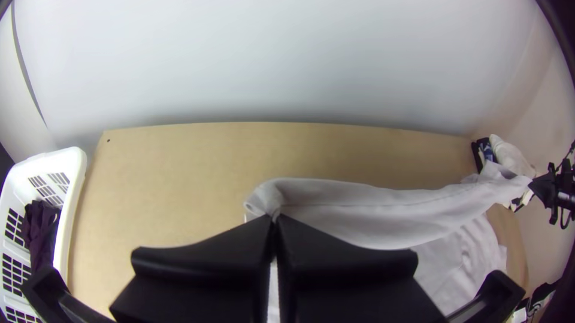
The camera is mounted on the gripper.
Operator: what depth is point column 308, row 67 at
Answer in a sentence.
Robot: The range from the camera to point column 308, row 67 is 38.4 cm.
Operator: how much behind the t-shirt @ column 372, row 216 is point column 293, row 69
Answer in a sentence.
Robot: From the viewpoint, point column 293, row 69 is farther than the t-shirt @ column 372, row 216 by approximately 16.1 cm.
Operator: i need the depth for point column 136, row 112
Answer in a sentence.
Robot: The picture puts point column 136, row 112 at a depth of 39.4 cm.
Operator: What's the range from the camera to point column 124, row 100? Answer in a sentence.
Robot: Point column 124, row 100 sits 36.2 cm from the camera.
Operator: please estimate depth for point column 175, row 15
Answer in a sentence.
Robot: The distance from the camera to point column 175, row 15 is 25.5 cm.
